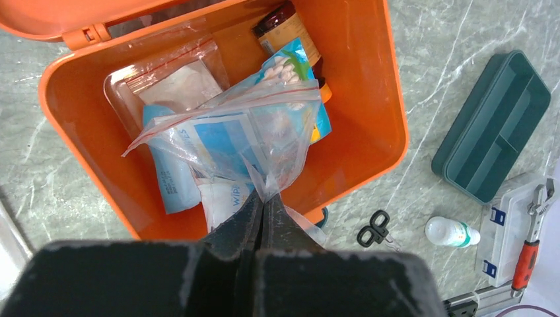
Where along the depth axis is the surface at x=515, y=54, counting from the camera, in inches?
Looks like 15.9 in.
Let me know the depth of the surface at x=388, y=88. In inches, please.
Approximately 9.0 in.
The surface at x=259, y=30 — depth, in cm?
About 25.6 cm from the camera.
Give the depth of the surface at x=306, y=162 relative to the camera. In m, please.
About 0.294 m.
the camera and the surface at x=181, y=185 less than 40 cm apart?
Yes.
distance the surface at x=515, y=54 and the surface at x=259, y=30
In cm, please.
About 38.7 cm.
